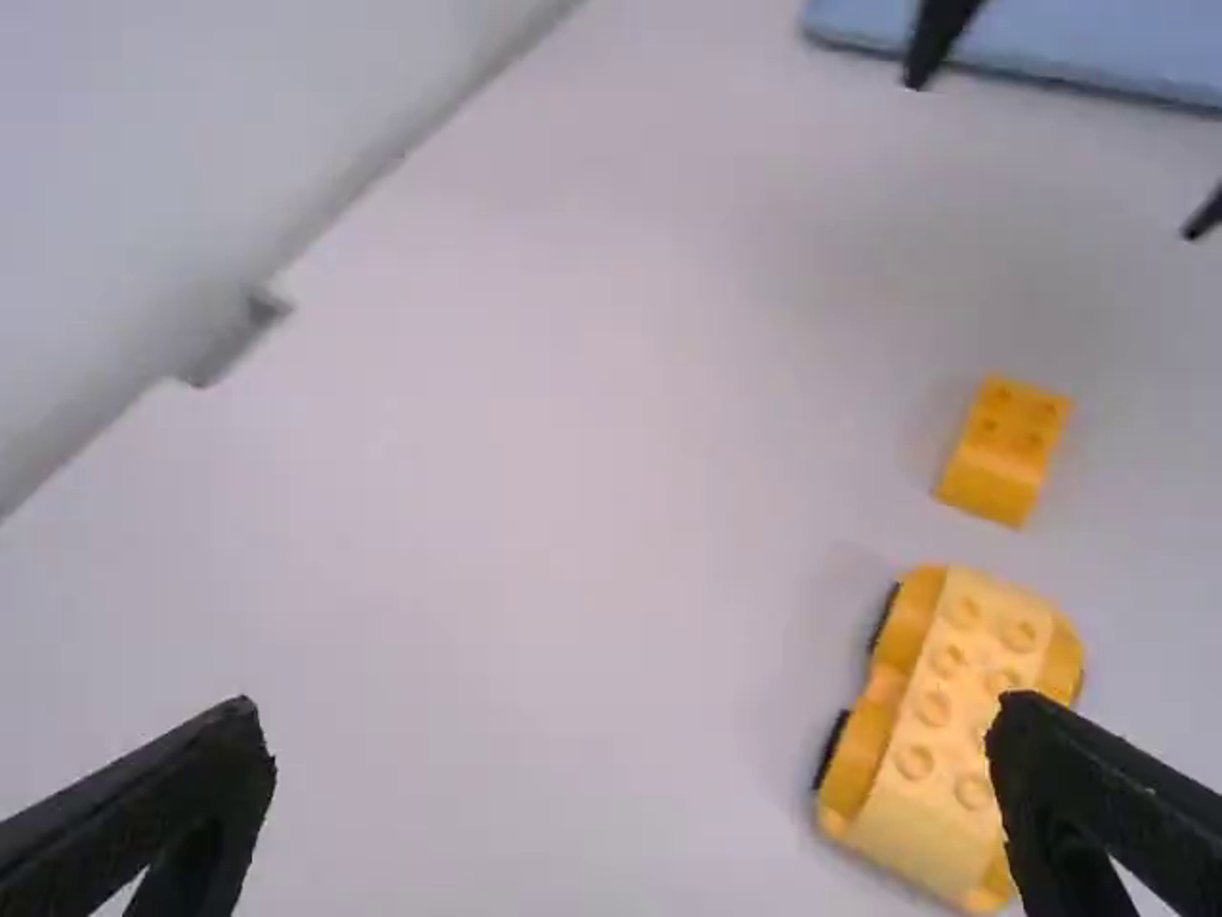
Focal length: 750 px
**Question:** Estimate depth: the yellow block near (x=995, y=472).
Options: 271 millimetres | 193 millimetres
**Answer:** 271 millimetres

